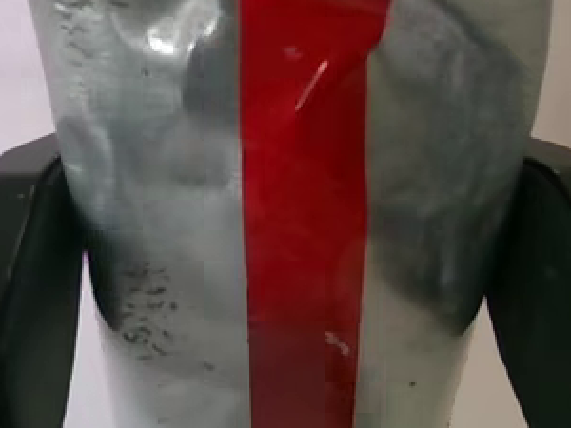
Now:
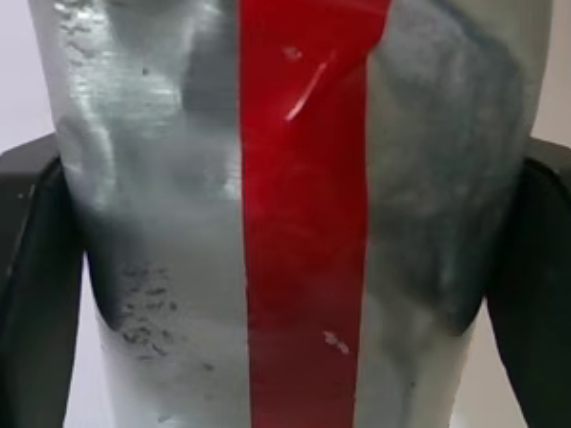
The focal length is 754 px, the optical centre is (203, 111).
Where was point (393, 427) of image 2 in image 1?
moved
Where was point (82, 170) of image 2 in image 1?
on the gripper
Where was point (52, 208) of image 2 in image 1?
on the gripper
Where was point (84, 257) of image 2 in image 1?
on the gripper
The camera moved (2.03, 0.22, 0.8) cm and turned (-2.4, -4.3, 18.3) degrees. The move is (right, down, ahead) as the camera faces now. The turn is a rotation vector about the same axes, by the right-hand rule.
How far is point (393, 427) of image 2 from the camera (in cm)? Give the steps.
In image 1: it moved, so can't triangulate
Depth ≈ 8.4 cm
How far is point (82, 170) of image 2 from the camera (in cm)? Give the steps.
In image 1: it moves with the camera, so can't triangulate
Depth ≈ 7.5 cm
